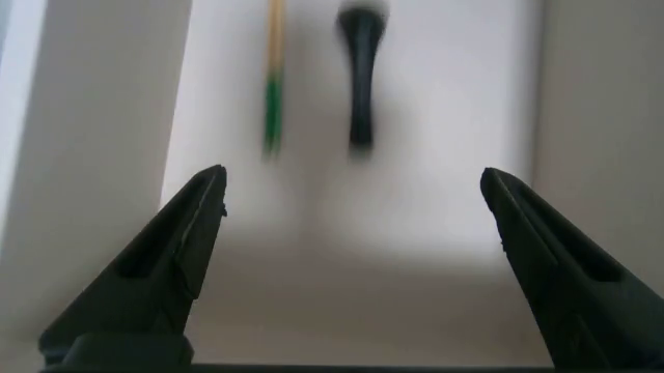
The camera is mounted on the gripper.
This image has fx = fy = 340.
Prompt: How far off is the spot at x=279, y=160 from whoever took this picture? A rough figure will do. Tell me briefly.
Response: Roughly 29cm from the viewpoint.

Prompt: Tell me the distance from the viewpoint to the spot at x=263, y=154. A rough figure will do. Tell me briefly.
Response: Somewhere near 30cm.

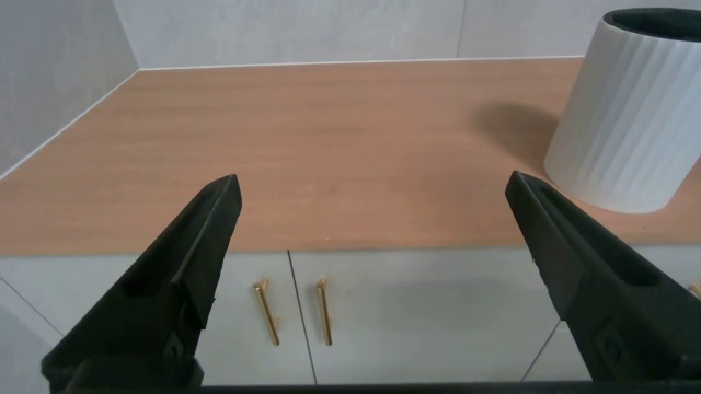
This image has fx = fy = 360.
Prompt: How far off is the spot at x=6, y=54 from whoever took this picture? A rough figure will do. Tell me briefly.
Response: Roughly 56cm from the viewpoint.

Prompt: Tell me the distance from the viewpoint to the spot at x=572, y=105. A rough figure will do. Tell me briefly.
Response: Somewhere near 44cm.

